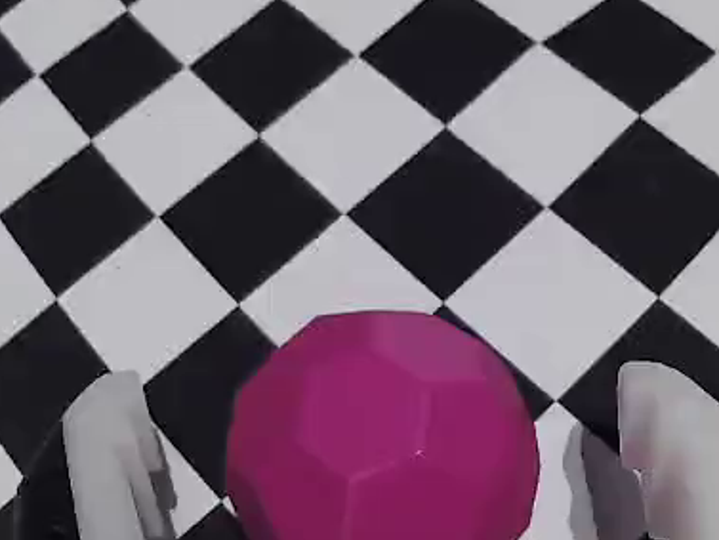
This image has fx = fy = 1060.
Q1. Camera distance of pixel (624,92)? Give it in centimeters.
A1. About 15 cm.

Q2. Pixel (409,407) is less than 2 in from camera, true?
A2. Nope

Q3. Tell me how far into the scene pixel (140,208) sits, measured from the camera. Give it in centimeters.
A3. Looks like 15 cm.

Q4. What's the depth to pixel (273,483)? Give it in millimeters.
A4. I'd estimate 101 mm.

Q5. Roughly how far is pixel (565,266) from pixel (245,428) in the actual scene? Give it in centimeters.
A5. 5 cm

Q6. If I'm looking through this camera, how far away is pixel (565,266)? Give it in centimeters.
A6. Somewhere near 14 cm.

